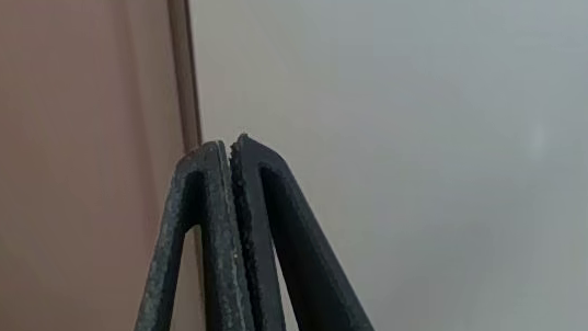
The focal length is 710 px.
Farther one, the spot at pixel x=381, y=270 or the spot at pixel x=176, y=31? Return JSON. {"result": "spot at pixel x=381, y=270"}
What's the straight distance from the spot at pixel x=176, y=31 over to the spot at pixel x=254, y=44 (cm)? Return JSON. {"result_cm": 6.3}
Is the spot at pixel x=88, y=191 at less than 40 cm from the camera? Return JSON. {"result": false}
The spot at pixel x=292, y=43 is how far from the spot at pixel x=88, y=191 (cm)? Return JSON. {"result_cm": 24.9}
